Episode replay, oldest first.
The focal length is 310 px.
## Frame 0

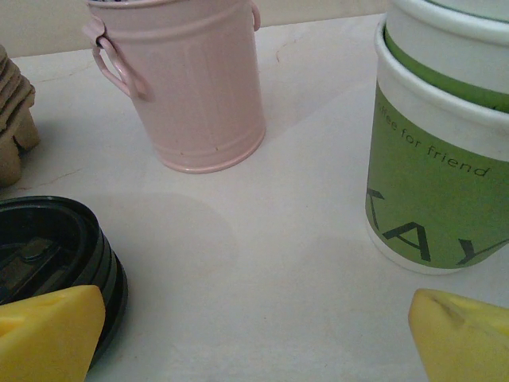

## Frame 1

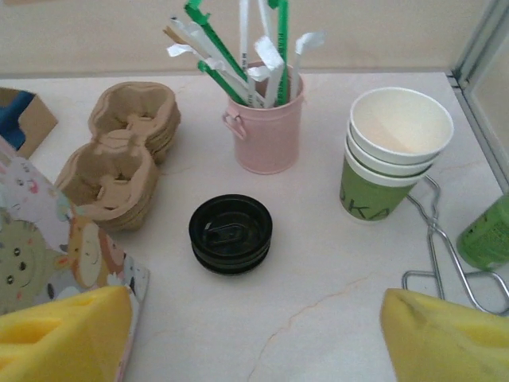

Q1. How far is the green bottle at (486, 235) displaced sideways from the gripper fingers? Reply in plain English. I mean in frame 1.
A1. The left-right offset of the green bottle at (486, 235) with respect to the end effector is 22.8cm to the right.

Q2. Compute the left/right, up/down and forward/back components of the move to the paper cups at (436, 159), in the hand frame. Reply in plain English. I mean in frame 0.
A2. I can touch the paper cups at (436, 159) with my fingertips by moving 5.9cm to the right, 3.6cm up and 2.7cm forward.

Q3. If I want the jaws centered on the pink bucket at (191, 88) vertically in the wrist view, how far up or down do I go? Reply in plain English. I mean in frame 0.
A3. In the eye-in-hand camera, the up/down gap between the gripper's aim and the pink bucket at (191, 88) is 4.6cm up.

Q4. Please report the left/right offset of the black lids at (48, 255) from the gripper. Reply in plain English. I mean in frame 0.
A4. Seen from the wrist camera, the black lids at (48, 255) is offset from the fingertips by 10.2cm to the left.

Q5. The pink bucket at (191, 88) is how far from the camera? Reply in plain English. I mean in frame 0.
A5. Along the camera's viewing axis, the pink bucket at (191, 88) is 17.3cm out.

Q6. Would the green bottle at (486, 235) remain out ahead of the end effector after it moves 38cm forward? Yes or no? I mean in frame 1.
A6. no

